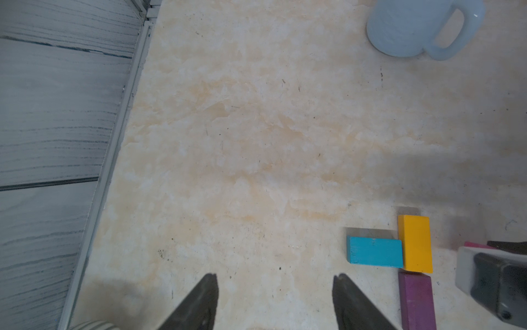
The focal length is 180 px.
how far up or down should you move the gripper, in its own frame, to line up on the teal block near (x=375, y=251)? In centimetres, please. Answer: down 8.8 cm
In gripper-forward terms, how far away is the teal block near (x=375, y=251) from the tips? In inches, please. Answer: 3.7 in
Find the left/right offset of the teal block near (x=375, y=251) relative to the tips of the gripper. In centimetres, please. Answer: right 12.5 cm
